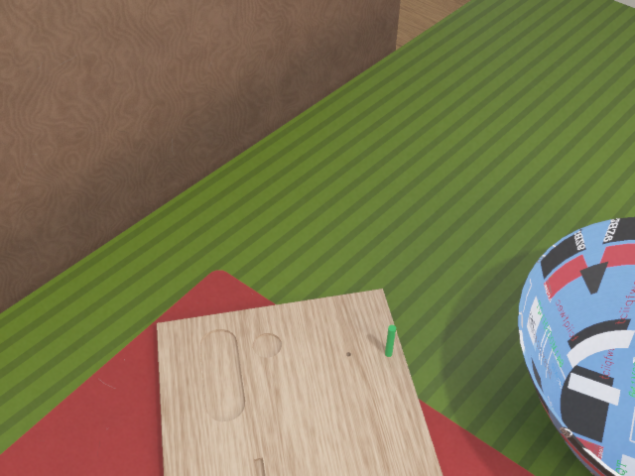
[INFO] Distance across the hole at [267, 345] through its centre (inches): 1.0 inches
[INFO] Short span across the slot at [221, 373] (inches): 1.3 inches
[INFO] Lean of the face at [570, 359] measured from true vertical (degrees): 30 deg
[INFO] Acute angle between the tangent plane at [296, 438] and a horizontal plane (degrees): 0 deg
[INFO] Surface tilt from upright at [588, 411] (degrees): 90 deg
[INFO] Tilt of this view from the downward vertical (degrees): 42 deg
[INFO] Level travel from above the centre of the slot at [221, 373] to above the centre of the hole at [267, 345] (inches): 1.8 inches
